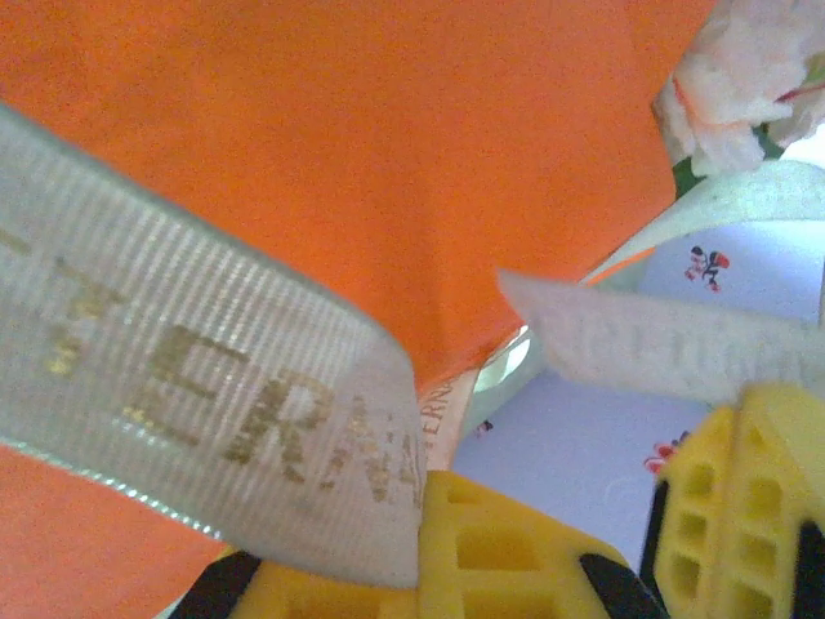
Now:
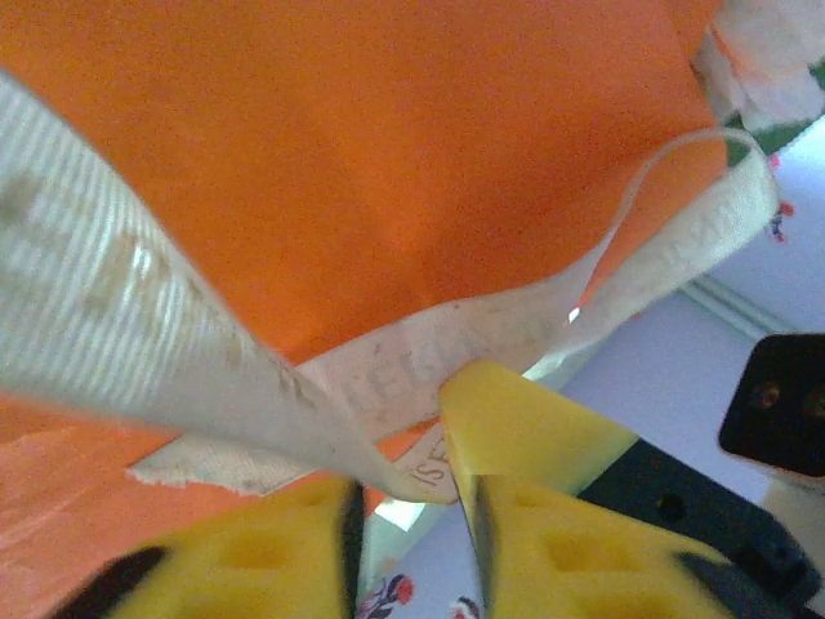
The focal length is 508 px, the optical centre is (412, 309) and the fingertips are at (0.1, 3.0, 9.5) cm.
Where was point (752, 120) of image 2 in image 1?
[700, 166]
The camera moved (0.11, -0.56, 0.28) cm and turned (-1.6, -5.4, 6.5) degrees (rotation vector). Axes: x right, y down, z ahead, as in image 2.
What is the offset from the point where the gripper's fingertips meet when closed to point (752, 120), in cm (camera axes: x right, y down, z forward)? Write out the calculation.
In image 1: (700, 166)
Lens distortion: small
Corrected for the turn = (700, 166) rotated by (1.6, 5.4, -6.5) degrees = (749, 105)
Disparity in y = 105 - 120 = -15 px
Pixels from centre = 105 - 309 = -204 px
Depth = (focal length × move down - pixels from centre × move ahead) / disparity = (508 × (-0.56) - (-204) × 0.28) / (-15) = (-284.48 - (-57.12)) / (-15) = -227.36 / (-15) = 15.2 cm
Right of the camera = (x - centre x) × depth / focal length = (752 - 412) × 15.2 / 508 = 10.2 cm
Down from the camera = (y - centre y) × depth / focal length = (120 - 309) × 15.2 / 508 = -5.7 cm
From the fingertips = (right, down, depth) - fingertips = (10.2, -5.7, 15.2) - (0.1, 3.0, 9.5) = (10.1, -8.7, 5.7) cm
Between the fingers? no
